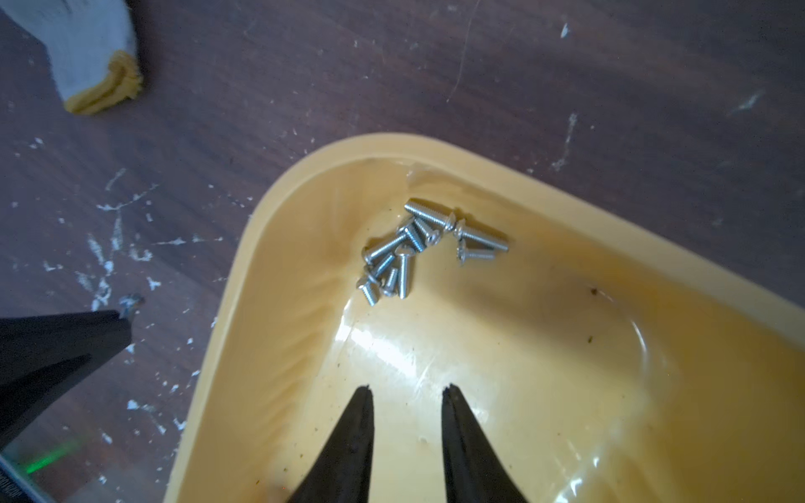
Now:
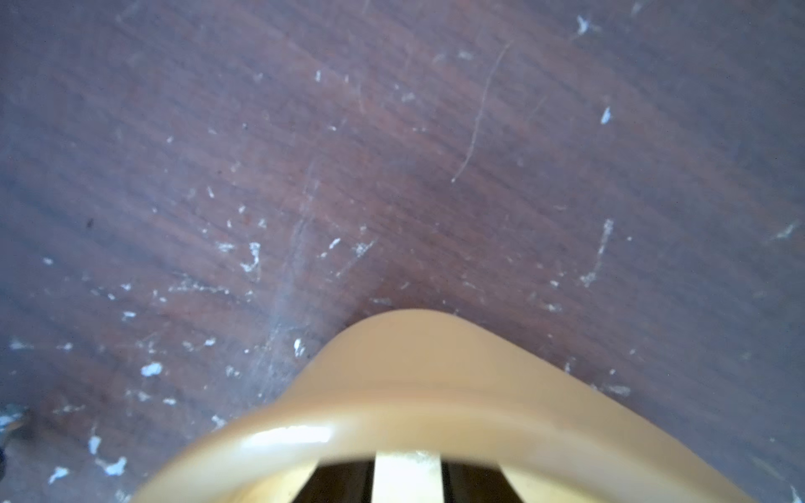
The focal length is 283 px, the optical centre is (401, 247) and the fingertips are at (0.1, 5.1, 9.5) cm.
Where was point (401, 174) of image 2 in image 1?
[411, 101]
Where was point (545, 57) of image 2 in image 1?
out of view
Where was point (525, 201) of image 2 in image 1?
[503, 108]
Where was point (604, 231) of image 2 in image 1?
[569, 123]
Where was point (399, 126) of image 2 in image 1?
[408, 68]
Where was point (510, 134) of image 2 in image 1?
[488, 59]
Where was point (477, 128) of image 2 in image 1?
[463, 59]
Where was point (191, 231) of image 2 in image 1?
[284, 158]
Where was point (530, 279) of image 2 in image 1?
[509, 168]
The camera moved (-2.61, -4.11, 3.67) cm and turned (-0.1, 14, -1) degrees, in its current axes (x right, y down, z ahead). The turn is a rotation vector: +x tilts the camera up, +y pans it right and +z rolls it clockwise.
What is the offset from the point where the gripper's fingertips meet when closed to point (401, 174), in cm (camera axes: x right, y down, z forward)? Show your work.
In image 1: (411, 101)
Lens distortion: small, but non-square pixels can throw off triangulation
Estimated depth: about 9.1 cm
Right of the camera = (x - centre x) * depth / focal length = (401 - 401) * 9.1 / 283 = 0.0 cm
Down from the camera = (y - centre y) * depth / focal length = (174 - 247) * 9.1 / 283 = -2.3 cm
From the fingertips = (right, down, depth) - fingertips = (0.0, -2.3, 9.1) - (0.1, 5.1, 9.5) = (-0.1, -7.4, -0.4) cm
If I closed now, would that point be between the fingertips? no
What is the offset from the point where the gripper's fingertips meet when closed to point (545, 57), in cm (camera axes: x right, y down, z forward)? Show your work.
In image 1: out of view, so can't triangulate
Estimated depth: about 8.5 cm
Right of the camera: about 4.3 cm
Down from the camera: about -5.4 cm
From the fingertips = (right, down, depth) - fingertips = (4.3, -5.4, 8.5) - (0.1, 5.1, 9.5) = (4.2, -10.5, -1.0) cm
If I closed now, would that point be between the fingertips? no
